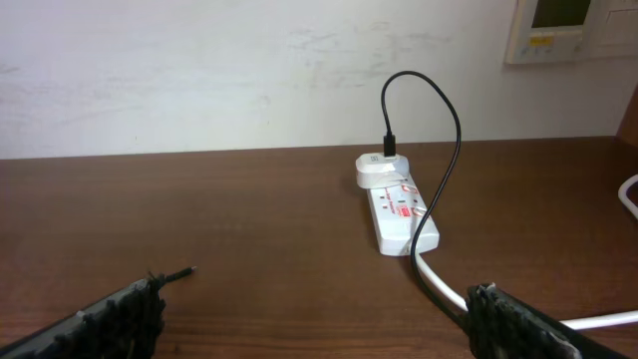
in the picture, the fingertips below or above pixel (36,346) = Above.
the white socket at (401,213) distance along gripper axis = 10.0 inches.
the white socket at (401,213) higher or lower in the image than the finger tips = Higher.
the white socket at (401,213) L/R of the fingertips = Right.
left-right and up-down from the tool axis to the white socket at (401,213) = Right by 3.8 inches, down by 4.8 inches.
